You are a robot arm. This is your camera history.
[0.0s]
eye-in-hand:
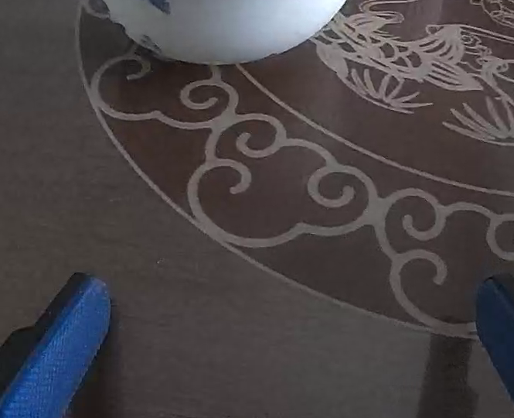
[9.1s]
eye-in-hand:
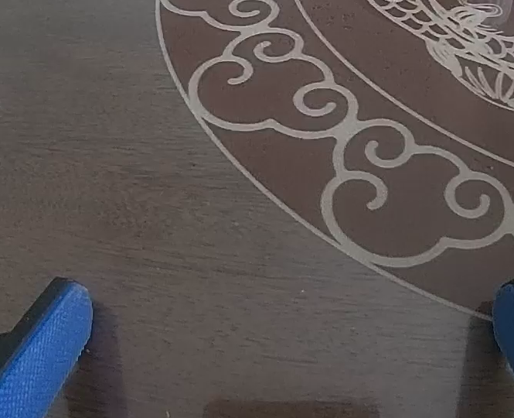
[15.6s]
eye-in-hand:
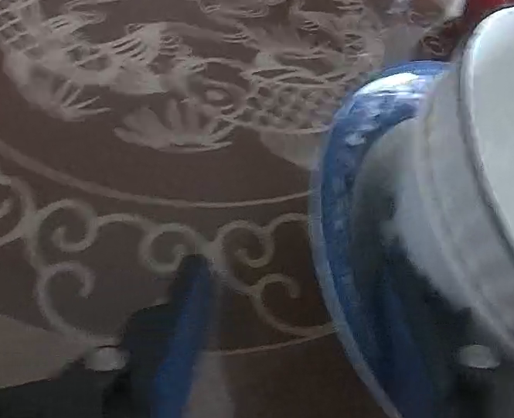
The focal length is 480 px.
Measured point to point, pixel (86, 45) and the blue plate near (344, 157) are 0.118 m apart.
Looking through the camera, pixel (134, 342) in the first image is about 0.119 m away.
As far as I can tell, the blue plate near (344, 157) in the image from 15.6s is 0.128 m from the camera.
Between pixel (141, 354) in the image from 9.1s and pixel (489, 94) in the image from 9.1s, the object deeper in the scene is pixel (489, 94) in the image from 9.1s.
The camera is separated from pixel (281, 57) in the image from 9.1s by 0.158 m.
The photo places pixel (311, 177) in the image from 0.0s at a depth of 0.146 m.
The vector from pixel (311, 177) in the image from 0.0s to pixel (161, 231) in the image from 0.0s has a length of 0.048 m.
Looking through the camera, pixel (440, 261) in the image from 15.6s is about 0.099 m away.
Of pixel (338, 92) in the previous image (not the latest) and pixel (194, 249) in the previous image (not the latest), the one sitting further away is pixel (338, 92) in the previous image (not the latest).
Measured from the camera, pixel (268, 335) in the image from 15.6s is 0.146 m away.
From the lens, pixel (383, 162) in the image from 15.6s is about 0.133 m away.
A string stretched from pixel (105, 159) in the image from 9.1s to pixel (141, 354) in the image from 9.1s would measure 0.061 m.
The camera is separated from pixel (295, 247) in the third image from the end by 0.134 m.
